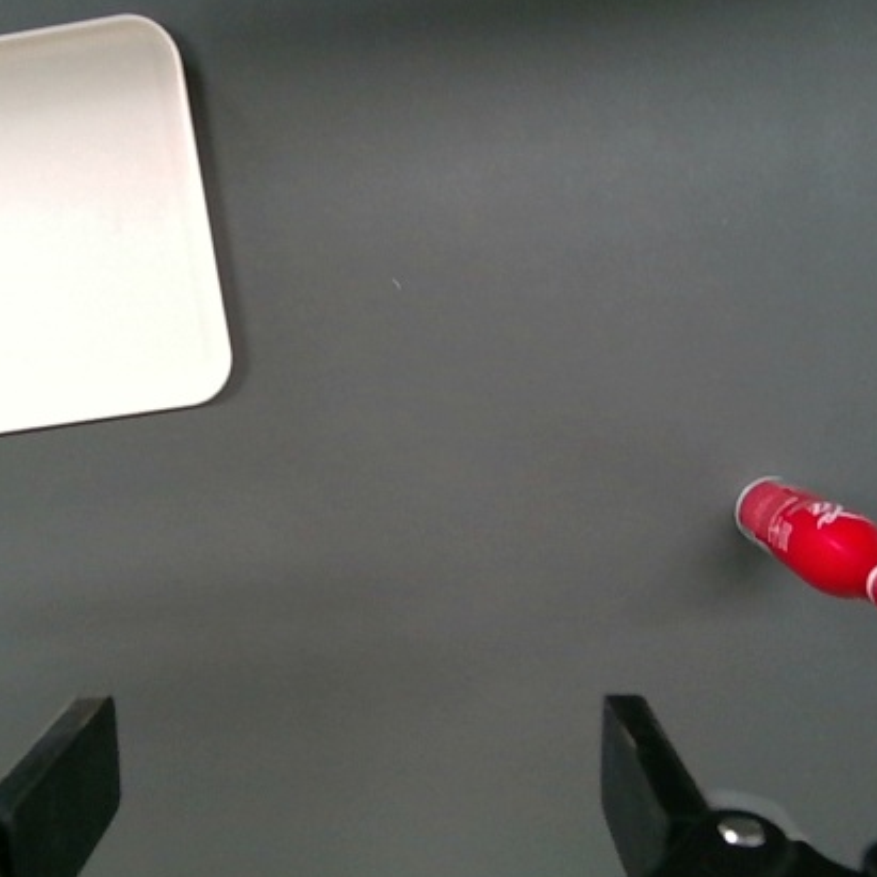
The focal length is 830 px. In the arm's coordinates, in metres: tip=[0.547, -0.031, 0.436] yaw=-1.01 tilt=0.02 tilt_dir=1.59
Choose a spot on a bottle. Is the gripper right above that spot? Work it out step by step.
Bottle: pixel (831, 545)
Where the gripper would land: (403, 432)
Offset right in the picture ≈ 0.246 m
Offset up in the picture ≈ -0.056 m
Picture right, in the arm's axes = (cos(yaw), sin(yaw)) = (cos(-1.01), sin(-1.01)) = (0.532, -0.847)
Picture up, in the arm's axes = (-sin(yaw), cos(yaw)) = (0.847, 0.532)
Move = offset right * picture right + offset up * picture up = 0.246 * (0.532, -0.847) + (-0.056) * (0.847, 0.532) = (0.083, -0.238) m
Goal = tip + move = (0.547, -0.031) + (0.083, -0.238) = (0.630, -0.269) m
Length of the move = sqrt(0.083^2 + (-0.238)^2) = 0.252 m
Lined up (within 0.02 m)? 0.252 >= 0.02, so no
